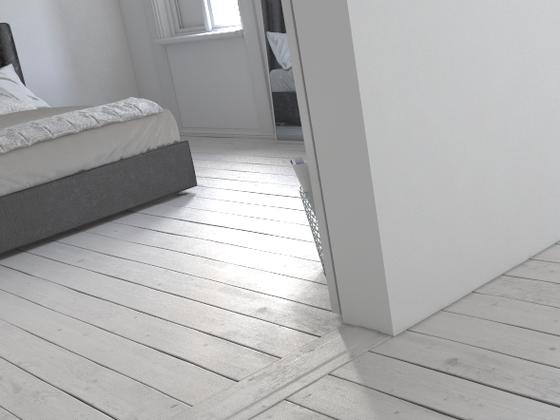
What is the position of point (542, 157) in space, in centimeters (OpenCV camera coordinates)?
(96, -19, 309)

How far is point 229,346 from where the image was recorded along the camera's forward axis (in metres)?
2.79

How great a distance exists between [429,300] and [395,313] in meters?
0.17

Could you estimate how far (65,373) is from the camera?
2796mm

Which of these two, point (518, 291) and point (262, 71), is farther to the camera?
point (262, 71)

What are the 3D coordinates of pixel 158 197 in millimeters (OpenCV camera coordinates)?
(-709, -74, 4922)

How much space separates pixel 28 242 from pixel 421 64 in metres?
2.59

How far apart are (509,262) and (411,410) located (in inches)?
40.2

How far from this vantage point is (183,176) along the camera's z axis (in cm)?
503

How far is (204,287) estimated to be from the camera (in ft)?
11.2

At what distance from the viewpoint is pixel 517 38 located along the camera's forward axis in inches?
115

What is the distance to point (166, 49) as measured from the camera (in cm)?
716

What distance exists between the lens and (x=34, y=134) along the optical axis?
4453 millimetres

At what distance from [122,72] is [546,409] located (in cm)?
610

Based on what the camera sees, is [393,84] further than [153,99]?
No

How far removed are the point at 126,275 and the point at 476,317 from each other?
1.68 metres

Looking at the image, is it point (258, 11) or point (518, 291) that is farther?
point (258, 11)

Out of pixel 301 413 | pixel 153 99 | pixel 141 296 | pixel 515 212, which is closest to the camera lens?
pixel 301 413

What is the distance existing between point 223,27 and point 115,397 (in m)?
4.56

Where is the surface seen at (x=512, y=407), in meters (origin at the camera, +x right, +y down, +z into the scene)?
(0.59, 0.50, 2.12)

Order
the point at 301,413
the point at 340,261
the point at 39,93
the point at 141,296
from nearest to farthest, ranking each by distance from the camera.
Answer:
1. the point at 301,413
2. the point at 340,261
3. the point at 141,296
4. the point at 39,93

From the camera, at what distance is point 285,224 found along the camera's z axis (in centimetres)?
407

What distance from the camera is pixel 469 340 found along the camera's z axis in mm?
2524
